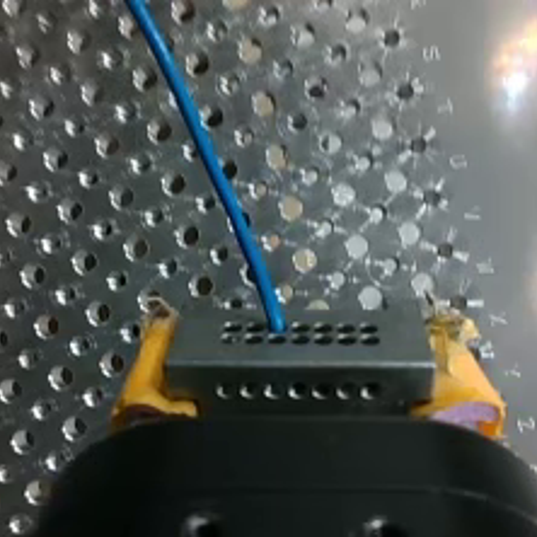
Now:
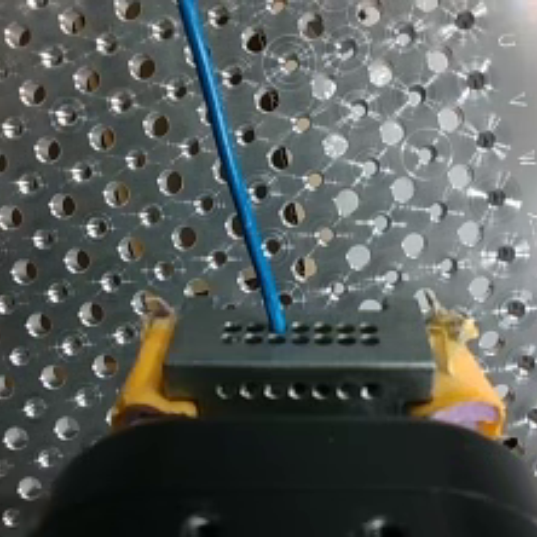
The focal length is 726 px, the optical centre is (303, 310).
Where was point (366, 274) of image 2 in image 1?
hidden
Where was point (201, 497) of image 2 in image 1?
on the gripper
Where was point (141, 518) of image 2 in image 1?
on the gripper
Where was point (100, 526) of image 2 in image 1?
on the gripper
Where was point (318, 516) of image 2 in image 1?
on the gripper
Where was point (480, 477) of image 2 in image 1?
on the gripper
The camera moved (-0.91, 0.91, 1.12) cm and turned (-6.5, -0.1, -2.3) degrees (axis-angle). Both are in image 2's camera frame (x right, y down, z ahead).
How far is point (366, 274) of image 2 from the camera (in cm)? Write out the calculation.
In image 1: hidden, so can't triangulate
Depth: about 27.4 cm
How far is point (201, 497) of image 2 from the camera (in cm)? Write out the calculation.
In image 1: it moves with the camera, so can't triangulate
Depth: about 7.6 cm
